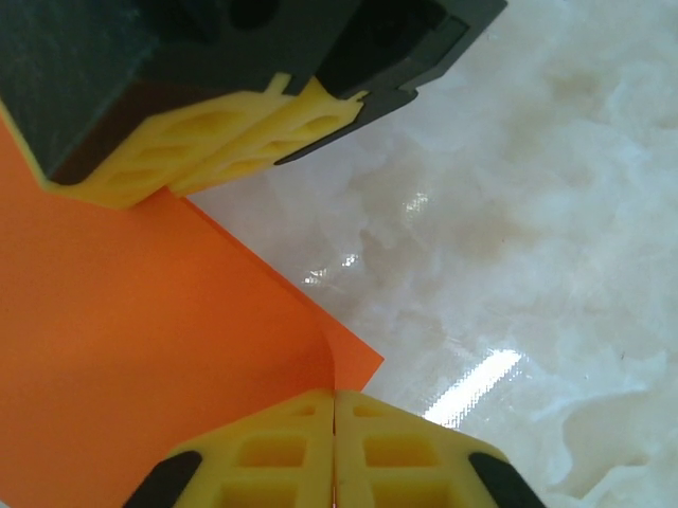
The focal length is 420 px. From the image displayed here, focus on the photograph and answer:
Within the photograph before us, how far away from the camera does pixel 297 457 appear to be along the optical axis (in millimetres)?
72

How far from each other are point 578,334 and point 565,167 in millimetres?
61

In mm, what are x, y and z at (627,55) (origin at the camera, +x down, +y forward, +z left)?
(-81, 165, -118)

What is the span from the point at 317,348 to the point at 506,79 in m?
0.121

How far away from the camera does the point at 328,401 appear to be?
0.082 metres

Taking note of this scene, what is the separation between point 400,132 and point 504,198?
44mm

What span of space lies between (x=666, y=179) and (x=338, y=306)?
5.42 inches

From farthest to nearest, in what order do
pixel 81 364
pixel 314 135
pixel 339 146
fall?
pixel 339 146 > pixel 81 364 > pixel 314 135

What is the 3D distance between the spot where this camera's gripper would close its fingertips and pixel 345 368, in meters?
0.039

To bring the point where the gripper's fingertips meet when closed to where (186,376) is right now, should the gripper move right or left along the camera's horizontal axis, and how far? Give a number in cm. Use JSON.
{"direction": "left", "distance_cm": 4.5}

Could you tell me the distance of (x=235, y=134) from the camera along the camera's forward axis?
0.066 meters

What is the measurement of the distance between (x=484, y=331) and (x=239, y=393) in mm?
83

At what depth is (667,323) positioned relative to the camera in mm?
151

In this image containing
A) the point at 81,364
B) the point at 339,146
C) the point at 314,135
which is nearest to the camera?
the point at 314,135

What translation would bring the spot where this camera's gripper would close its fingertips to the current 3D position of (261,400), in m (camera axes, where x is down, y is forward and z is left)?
(0.009, 0.034, 0.023)

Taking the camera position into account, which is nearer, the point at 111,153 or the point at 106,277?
the point at 111,153

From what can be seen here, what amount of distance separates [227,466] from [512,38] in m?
0.173

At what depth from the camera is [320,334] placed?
133 mm

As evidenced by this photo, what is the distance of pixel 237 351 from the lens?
0.129m

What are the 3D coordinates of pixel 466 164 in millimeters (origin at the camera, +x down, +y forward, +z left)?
(-33, 148, -48)

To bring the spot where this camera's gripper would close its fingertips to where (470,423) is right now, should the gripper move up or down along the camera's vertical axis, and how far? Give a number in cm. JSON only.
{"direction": "down", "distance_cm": 2.0}

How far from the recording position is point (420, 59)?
61mm

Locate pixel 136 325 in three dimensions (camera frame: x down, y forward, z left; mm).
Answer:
(21, 126, 59)

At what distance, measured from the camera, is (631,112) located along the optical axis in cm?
16.1

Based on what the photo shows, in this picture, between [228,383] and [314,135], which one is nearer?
[314,135]

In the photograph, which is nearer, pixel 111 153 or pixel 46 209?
pixel 111 153

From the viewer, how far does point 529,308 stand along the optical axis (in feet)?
0.474
